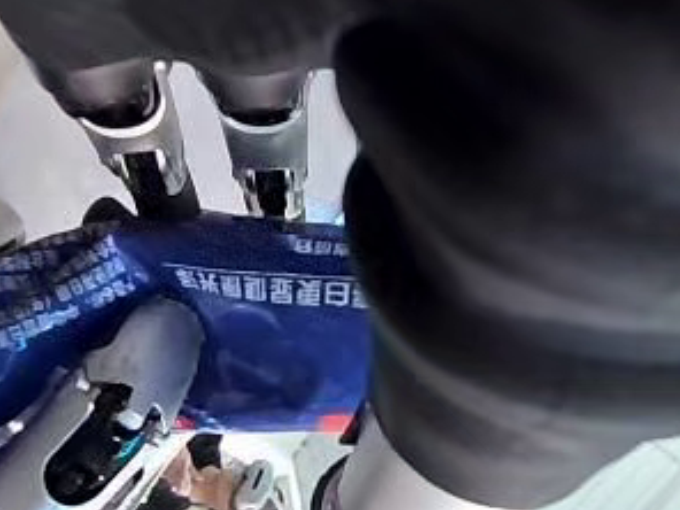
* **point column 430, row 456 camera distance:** 9 cm
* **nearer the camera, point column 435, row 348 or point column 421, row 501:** point column 435, row 348
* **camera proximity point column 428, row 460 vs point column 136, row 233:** point column 428, row 460
